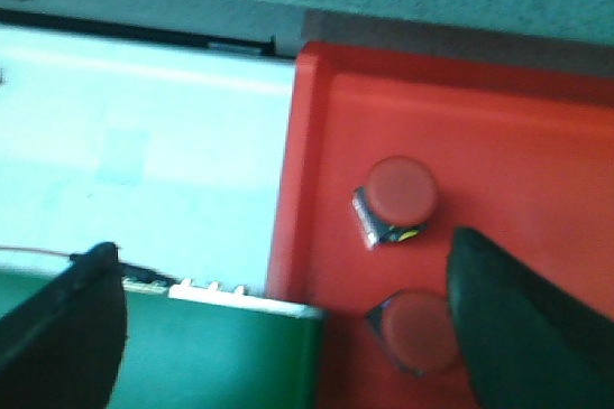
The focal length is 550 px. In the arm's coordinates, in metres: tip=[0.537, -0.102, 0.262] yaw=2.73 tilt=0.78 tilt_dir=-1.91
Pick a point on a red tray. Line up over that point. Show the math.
Red tray: pixel (531, 151)
Spot straight below the gripper: (315, 329)
Offset right in the image ≈ 0.145 m
Offset up in the image ≈ 0.110 m
Image right, in the arm's axes = (cos(yaw), sin(yaw)) = (cos(2.73), sin(2.73)) = (-0.916, 0.400)
Image up, in the arm's axes = (-sin(yaw), cos(yaw)) = (-0.400, -0.916)
Move = offset right × image right + offset up × image up = 0.145 × (-0.916, 0.400) + 0.110 × (-0.400, -0.916) = (-0.177, -0.043) m
Target = tip + move = (0.537, -0.102) + (-0.177, -0.043) = (0.360, -0.145) m
Length of the move = √((-0.177)² + (-0.043)²) = 0.182 m
Lined up already (within 0.02 m)? 0.182 ≥ 0.02, so no
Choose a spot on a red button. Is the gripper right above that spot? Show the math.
Red button: pixel (401, 189)
Spot straight below the gripper: (315, 329)
Offset right in the image ≈ 0.048 m
Offset up in the image ≈ 0.066 m
Image right, in the arm's axes = (cos(yaw), sin(yaw)) = (cos(2.73), sin(2.73)) = (-0.916, 0.400)
Image up, in the arm's axes = (-sin(yaw), cos(yaw)) = (-0.400, -0.916)
Move = offset right × image right + offset up × image up = 0.048 × (-0.916, 0.400) + 0.066 × (-0.400, -0.916) = (-0.070, -0.041) m
Target = tip + move = (0.537, -0.102) + (-0.070, -0.041) = (0.467, -0.143) m
Length of the move = √((-0.070)² + (-0.041)²) = 0.081 m
Lined up (within 0.02 m)? 0.081 ≥ 0.02, so no
